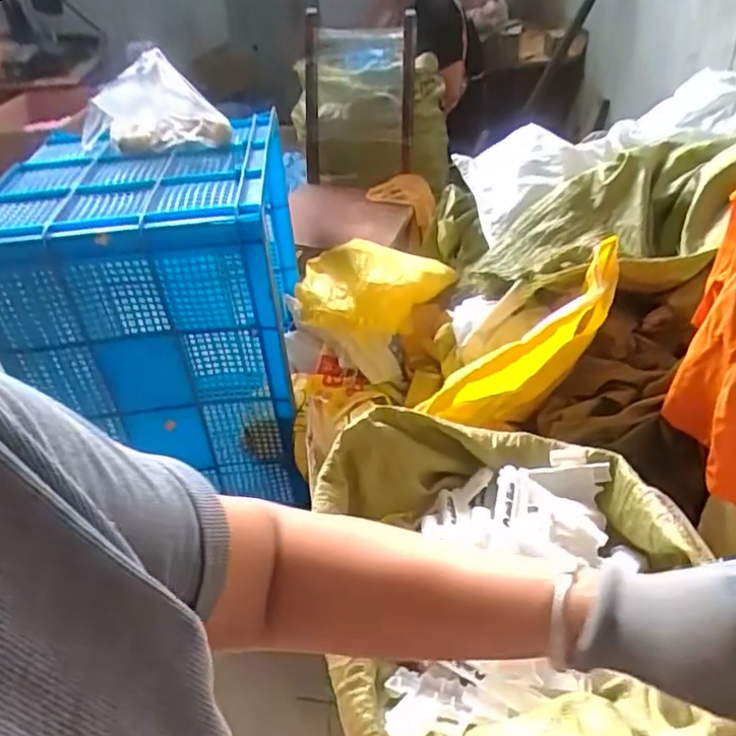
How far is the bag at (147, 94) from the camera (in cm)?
117.5
